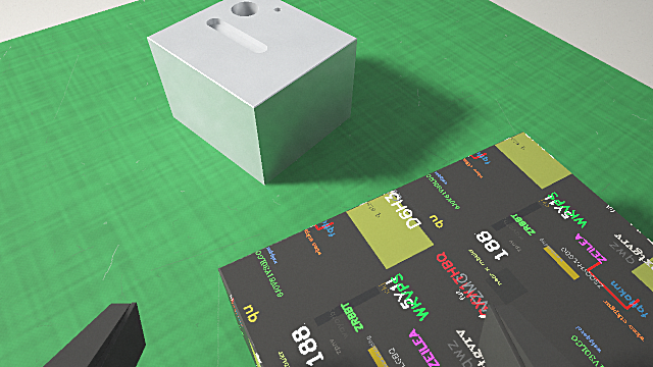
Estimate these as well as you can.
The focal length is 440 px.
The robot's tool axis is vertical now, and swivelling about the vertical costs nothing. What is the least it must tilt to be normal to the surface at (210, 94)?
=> Approx. 90 degrees
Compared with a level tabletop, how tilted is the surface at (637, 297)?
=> Approx. 0 degrees
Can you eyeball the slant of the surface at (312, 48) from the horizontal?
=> Approx. 0 degrees
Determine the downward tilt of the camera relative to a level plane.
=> Approx. 51 degrees
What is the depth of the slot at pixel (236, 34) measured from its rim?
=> Approx. 0.4 centimetres
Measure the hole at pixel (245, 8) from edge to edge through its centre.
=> Approx. 2.0 centimetres
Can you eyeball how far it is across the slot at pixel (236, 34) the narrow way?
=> Approx. 1.1 centimetres
